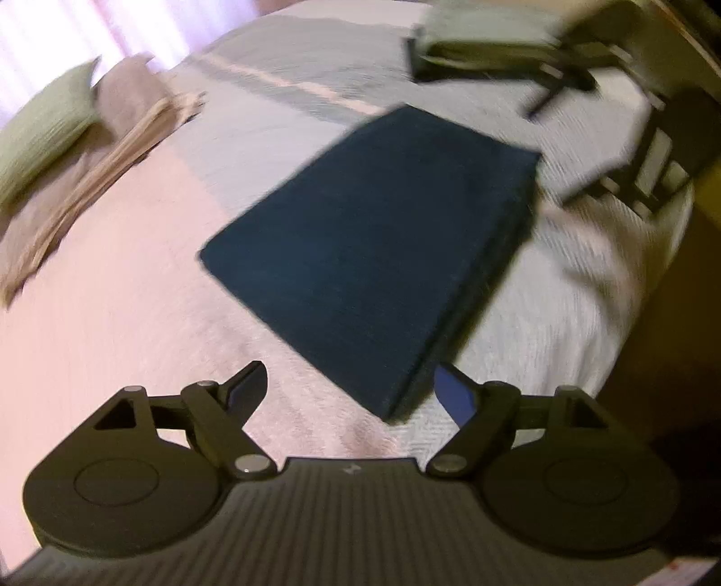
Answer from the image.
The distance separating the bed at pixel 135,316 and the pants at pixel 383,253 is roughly 33.0 centimeters.
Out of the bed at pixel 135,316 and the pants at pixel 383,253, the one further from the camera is the bed.
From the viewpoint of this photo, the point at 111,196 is 54.2 centimeters away.
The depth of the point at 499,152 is 30.0 centimeters.
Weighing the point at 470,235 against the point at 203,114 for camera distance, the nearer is the point at 470,235.
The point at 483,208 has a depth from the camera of 27.0 centimeters.
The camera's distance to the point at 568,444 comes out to 6.2 centimeters.
